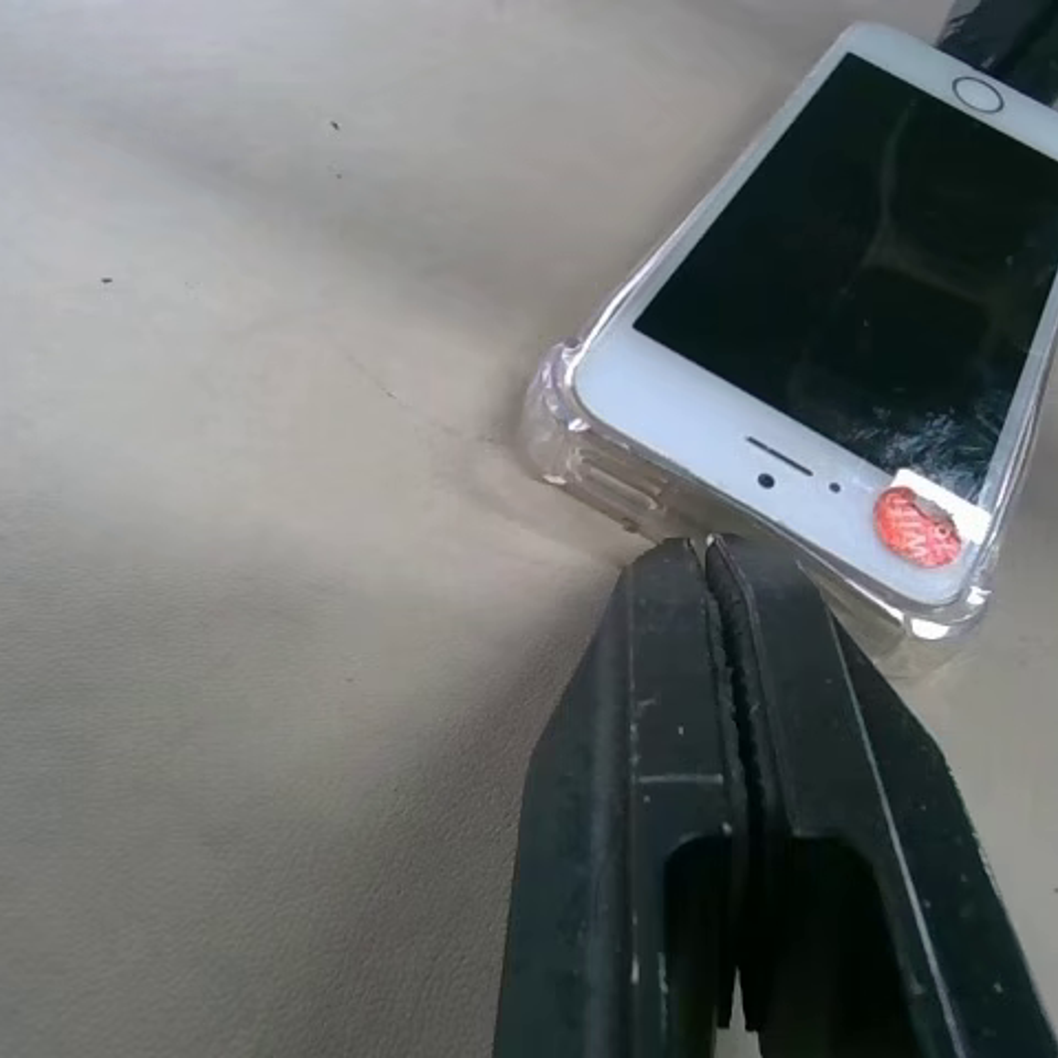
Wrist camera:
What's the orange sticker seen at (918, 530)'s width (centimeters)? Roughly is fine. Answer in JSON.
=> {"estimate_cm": 1}
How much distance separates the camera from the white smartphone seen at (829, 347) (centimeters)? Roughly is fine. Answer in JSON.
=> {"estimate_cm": 12}
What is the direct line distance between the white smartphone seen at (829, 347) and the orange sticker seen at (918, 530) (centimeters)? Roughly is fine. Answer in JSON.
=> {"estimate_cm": 3}
